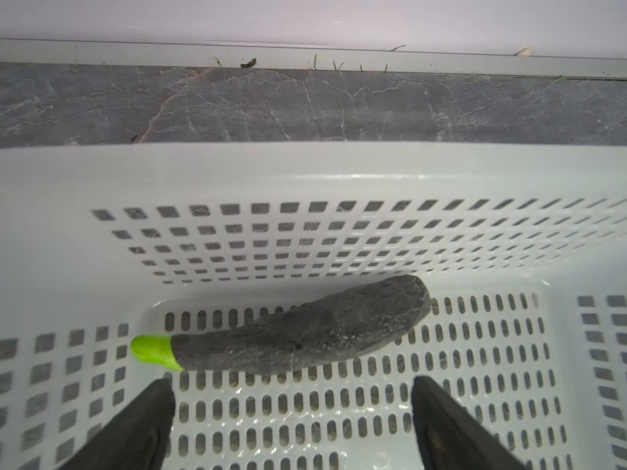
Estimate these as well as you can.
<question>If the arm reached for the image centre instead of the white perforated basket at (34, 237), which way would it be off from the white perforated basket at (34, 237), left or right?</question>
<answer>Right</answer>
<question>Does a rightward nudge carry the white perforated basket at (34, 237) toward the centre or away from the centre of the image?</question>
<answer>Toward the centre</answer>
